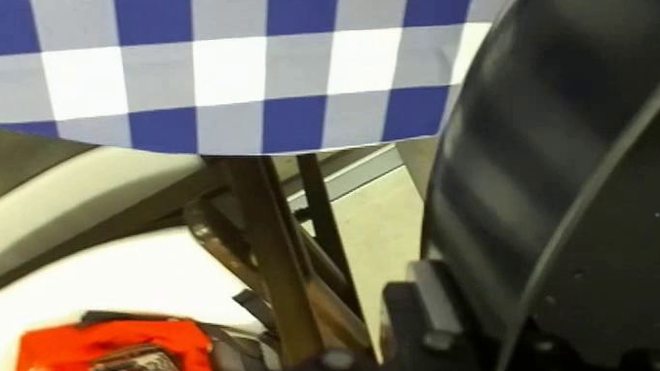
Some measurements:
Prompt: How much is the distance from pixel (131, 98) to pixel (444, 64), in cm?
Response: 20.6 centimetres

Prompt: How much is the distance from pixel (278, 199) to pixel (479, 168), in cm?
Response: 73.4 centimetres

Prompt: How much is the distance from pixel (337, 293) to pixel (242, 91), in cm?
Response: 56.7 centimetres

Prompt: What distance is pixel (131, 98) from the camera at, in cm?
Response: 44.1 centimetres

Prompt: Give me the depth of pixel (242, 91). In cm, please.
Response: 46.0 centimetres

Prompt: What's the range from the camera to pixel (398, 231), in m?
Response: 1.810 metres

